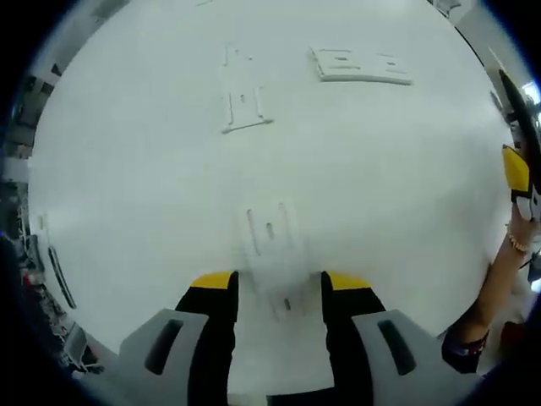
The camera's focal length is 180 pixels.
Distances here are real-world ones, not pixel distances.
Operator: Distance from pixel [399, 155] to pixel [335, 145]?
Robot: The direct distance between pixel [335, 145] and pixel [399, 155] works out to 6.5 cm.
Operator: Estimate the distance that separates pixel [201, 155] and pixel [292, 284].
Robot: The distance of pixel [201, 155] from pixel [292, 284] is about 12.9 cm.
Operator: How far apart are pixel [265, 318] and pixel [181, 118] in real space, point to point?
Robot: From pixel [265, 318] to pixel [181, 118] it is 19.7 cm.
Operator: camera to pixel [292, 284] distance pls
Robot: The scene depth at pixel [292, 284] is 13.4 cm.
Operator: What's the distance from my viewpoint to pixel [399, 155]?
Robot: In camera coordinates, pixel [399, 155] has a depth of 13.1 cm.
